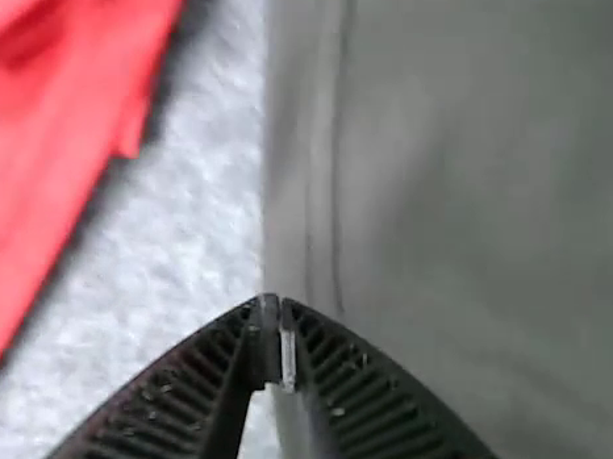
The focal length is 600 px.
Query: Tell me how far into the scene the spot at (x=587, y=7) sits, measured from the camera. (in cm) Just the number.
Result: 14.2
Query: Give me the range from the camera to the spot at (x=499, y=218). (in cm) Just the number.
Result: 14.0
Query: Give me the direct distance from the spot at (x=499, y=218) to the spot at (x=541, y=292). (in cm) Just the number.
Result: 2.0
Query: distance from camera to the spot at (x=530, y=349) (cm)? Just the number.
Result: 14.0
Query: Estimate how far from the lens the spot at (x=541, y=292) is. (in cm) Just the number.
Result: 14.0
